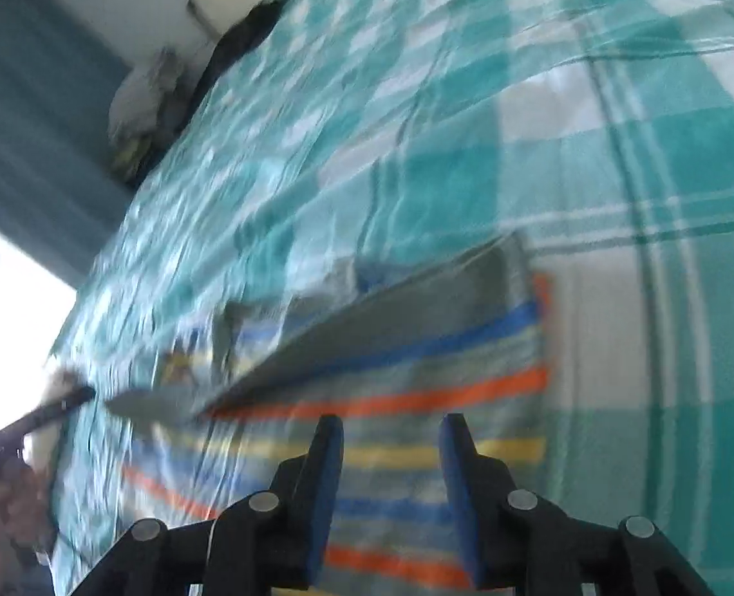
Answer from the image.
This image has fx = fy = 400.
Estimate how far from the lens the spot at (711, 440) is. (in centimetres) 9.8 cm.
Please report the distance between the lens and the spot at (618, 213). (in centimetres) 16.7 cm.
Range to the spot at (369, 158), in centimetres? 32.1 cm.
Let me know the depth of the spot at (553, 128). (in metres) 0.221 m.
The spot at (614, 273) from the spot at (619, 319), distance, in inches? 0.9 in.
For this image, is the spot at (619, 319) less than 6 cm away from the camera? No.
